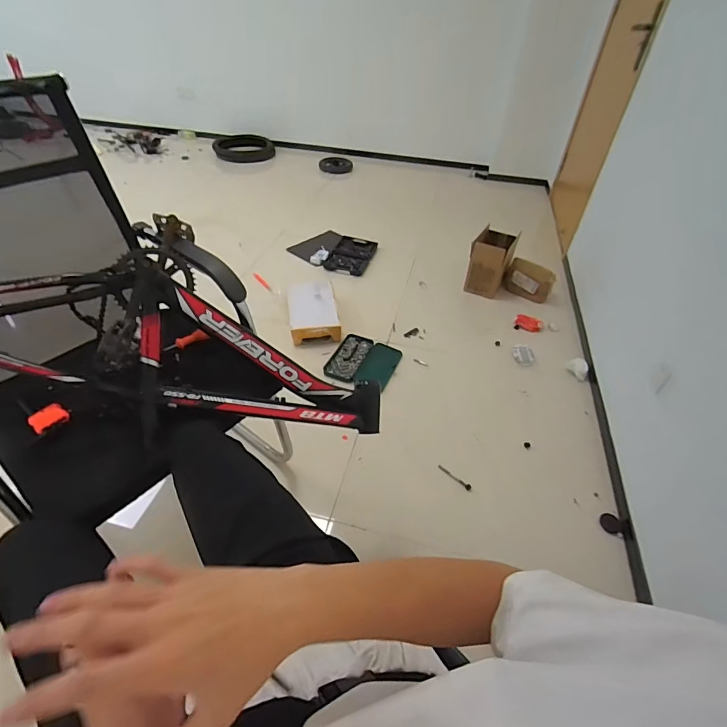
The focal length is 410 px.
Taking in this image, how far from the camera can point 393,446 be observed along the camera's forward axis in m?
1.29

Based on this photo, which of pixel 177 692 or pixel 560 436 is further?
pixel 560 436

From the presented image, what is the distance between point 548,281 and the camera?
1795 mm

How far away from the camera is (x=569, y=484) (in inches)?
48.90

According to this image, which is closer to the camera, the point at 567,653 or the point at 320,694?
the point at 567,653

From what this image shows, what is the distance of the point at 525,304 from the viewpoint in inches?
73.22

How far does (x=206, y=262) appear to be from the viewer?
33.90 inches

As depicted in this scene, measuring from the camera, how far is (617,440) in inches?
49.43

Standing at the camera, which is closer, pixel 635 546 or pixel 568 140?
pixel 635 546

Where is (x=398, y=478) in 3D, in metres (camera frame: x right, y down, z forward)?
(0.104, 0.343, 1.236)

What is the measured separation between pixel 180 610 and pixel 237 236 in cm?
242.1

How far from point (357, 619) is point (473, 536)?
940mm

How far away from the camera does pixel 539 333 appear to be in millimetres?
1734

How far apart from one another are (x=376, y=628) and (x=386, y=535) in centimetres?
85.9

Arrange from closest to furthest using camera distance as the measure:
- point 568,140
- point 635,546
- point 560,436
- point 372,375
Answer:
point 635,546
point 560,436
point 372,375
point 568,140

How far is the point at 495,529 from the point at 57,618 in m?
1.11

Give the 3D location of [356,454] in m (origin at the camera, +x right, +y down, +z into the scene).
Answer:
(-0.021, 0.282, 1.283)

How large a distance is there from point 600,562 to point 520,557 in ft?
0.71

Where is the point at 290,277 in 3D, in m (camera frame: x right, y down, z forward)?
(-0.340, -0.404, 1.937)

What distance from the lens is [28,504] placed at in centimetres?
66.3

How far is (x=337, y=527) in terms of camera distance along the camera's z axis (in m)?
1.15

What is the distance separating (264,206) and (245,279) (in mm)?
981

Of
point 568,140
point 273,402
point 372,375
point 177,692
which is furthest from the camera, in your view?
point 568,140
